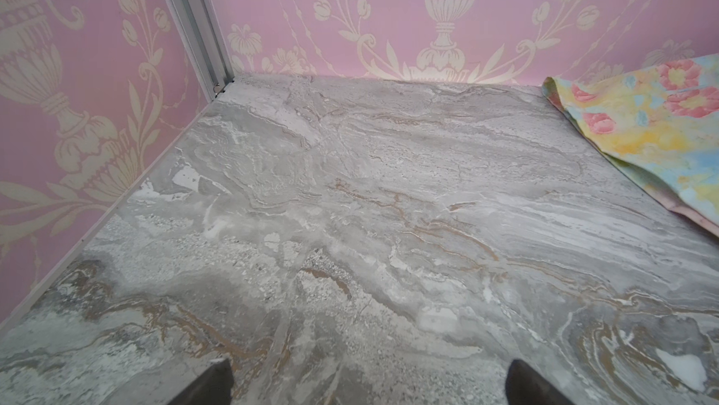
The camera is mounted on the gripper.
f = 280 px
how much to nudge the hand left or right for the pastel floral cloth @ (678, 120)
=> right 12in
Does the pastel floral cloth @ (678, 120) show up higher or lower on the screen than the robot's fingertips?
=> higher
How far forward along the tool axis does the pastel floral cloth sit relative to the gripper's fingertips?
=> approx. 9in
